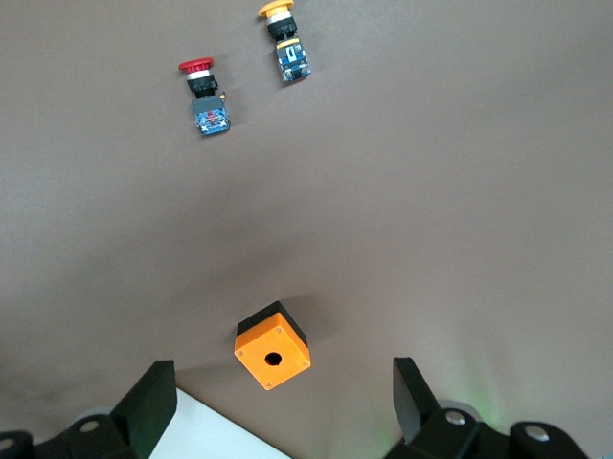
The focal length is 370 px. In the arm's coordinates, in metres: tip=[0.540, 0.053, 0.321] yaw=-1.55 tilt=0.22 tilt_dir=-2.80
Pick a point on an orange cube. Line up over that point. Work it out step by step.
Orange cube: pixel (272, 346)
Spot straight below the gripper: (278, 195)
Gap right in the picture ≈ -0.015 m
Gap up in the picture ≈ -0.182 m
Picture right, in the arm's axes = (cos(yaw), sin(yaw)) = (cos(-1.55), sin(-1.55)) = (0.021, -1.000)
Picture up, in the arm's axes = (-sin(yaw), cos(yaw)) = (1.000, 0.021)
Move = gap right × picture right + gap up × picture up = -0.015 × (0.021, -1.000) + (-0.182) × (1.000, 0.021) = (-0.182, 0.011) m
Goal = tip + move = (0.540, 0.053) + (-0.182, 0.011) = (0.358, 0.064) m
Length of the move = √((-0.182)² + 0.011²) = 0.182 m
Already lined up (within 0.02 m)? 0.182 ≥ 0.02, so no
